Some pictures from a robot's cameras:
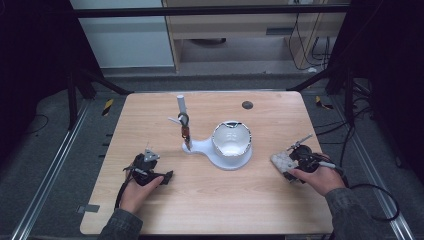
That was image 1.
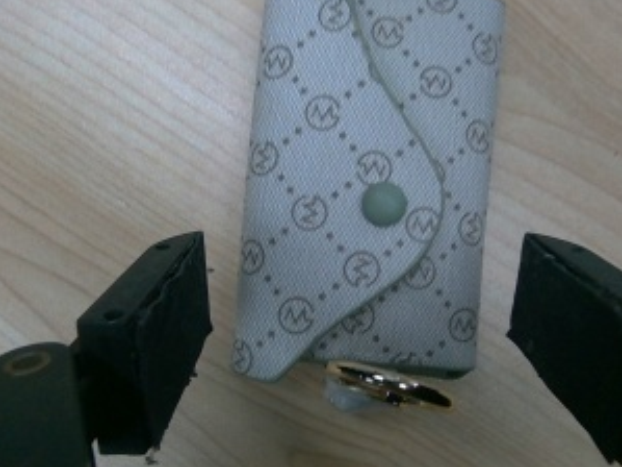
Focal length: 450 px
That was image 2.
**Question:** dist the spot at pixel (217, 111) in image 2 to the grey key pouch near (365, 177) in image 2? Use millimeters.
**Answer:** 52 mm.

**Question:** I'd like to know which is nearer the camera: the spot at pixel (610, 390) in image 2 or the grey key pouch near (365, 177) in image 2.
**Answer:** The spot at pixel (610, 390) in image 2.

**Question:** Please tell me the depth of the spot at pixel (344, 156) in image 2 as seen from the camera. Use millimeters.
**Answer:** 108 mm.

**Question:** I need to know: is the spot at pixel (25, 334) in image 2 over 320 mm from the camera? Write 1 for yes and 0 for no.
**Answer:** 0

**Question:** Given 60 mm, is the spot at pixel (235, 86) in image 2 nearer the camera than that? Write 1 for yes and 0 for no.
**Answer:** 0

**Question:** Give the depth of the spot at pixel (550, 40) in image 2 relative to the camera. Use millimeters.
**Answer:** 135 mm.

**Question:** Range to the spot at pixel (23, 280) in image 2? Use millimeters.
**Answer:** 129 mm.

